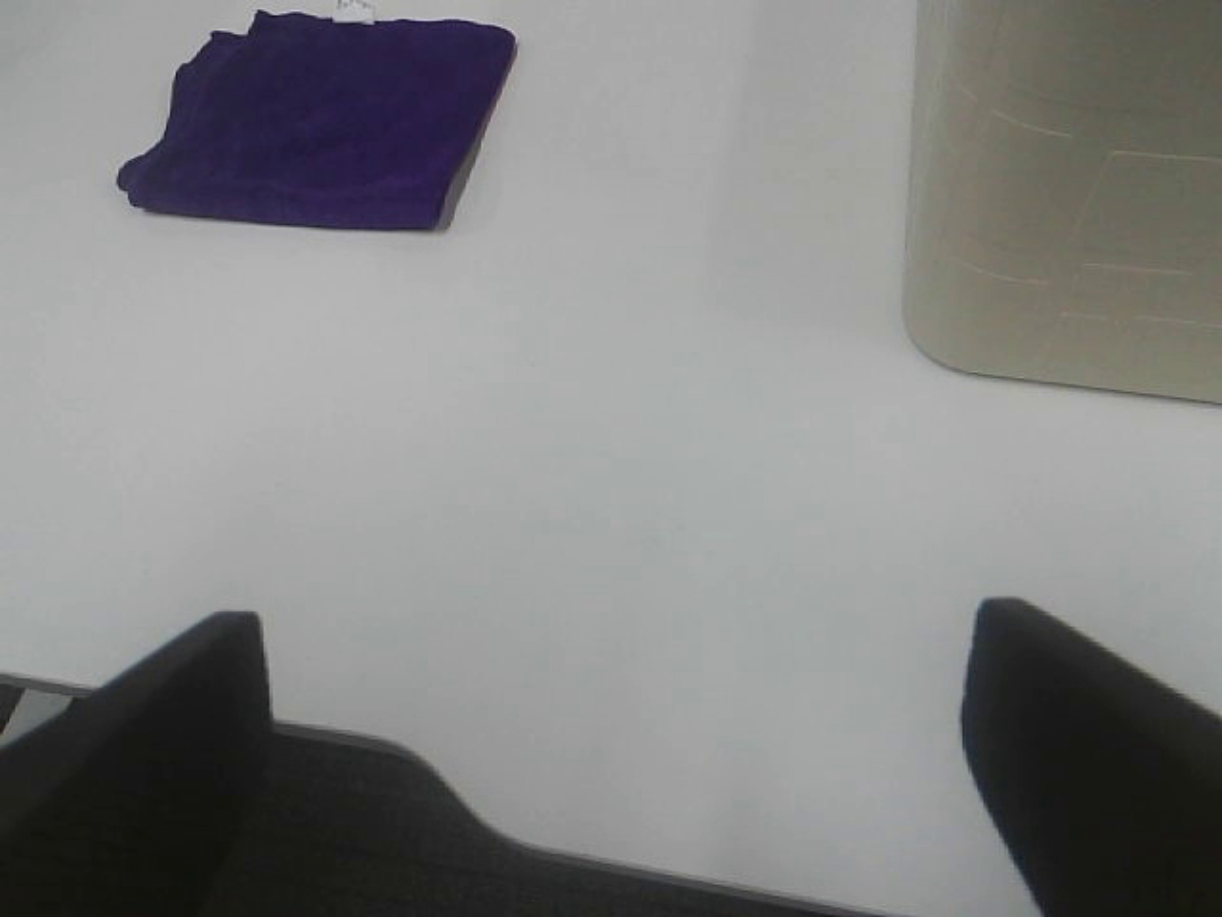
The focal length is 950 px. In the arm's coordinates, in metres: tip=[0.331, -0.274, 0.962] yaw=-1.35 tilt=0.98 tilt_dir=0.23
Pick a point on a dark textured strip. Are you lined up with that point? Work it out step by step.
Dark textured strip: pixel (346, 841)
Where the gripper would land if lowered straight down: below the picture
Error right in the picture ≈ -0.088 m
Error up in the picture ≈ 0.030 m
Picture right, in the arm's axes = (cos(yaw), sin(yaw)) = (cos(-1.35), sin(-1.35)) = (0.219, -0.976)
Picture up, in the arm's axes = (-sin(yaw), cos(yaw)) = (0.976, 0.219)
Move = error right · picture right + error up · picture up = -0.088 · (0.219, -0.976) + 0.030 · (0.976, 0.219) = (0.010, 0.092) m
Target = tip + move = (0.331, -0.274) + (0.010, 0.092) = (0.341, -0.182) m
Distance to move = √(0.010² + 0.092²) = 0.093 m
Lined up (within 0.02 m)? 0.093 ≥ 0.02, so no
